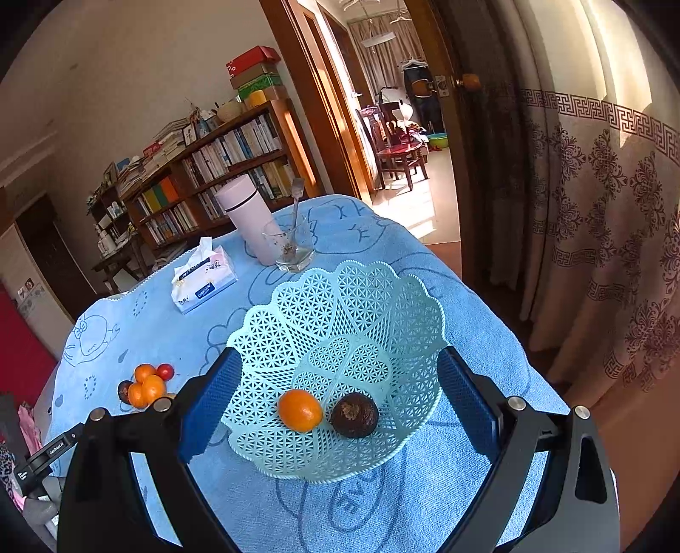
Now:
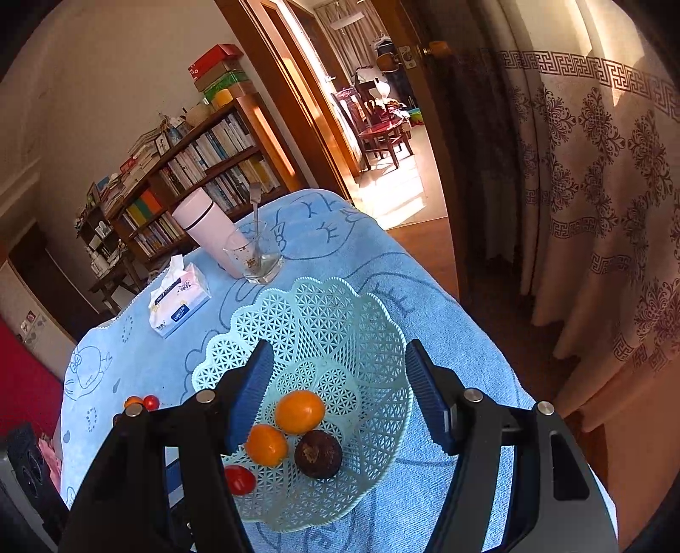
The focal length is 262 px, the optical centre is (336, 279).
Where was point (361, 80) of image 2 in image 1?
[385, 99]
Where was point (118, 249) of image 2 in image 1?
[127, 232]
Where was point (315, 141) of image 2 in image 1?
[339, 154]
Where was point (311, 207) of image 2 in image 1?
[343, 210]
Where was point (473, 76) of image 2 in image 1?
[497, 109]
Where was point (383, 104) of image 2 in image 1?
[404, 126]
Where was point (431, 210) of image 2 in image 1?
[439, 234]
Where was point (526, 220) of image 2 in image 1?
[532, 249]
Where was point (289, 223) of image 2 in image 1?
[320, 222]
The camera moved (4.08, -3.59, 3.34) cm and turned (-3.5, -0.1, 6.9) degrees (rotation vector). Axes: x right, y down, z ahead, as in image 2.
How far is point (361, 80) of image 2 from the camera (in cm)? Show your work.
Match in image 1: (385, 99)
Lens distortion: too large to triangulate
Depth ≈ 359.0 cm
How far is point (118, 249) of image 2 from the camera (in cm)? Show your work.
Match in image 1: (127, 232)
Lens distortion: too large to triangulate
Depth ≈ 183.3 cm
